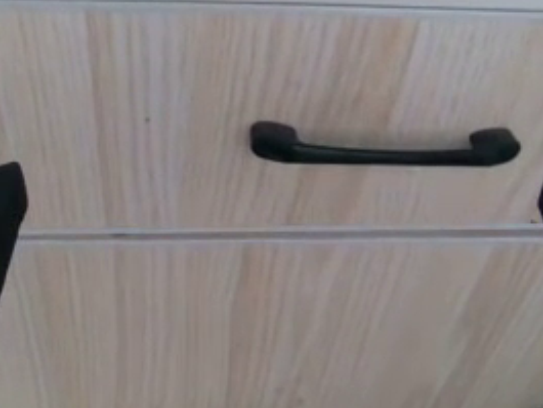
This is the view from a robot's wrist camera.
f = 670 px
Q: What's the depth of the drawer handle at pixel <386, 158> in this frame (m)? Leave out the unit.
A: 0.307
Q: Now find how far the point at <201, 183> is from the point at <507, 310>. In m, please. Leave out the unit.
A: 0.214
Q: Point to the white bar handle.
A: Not in frame
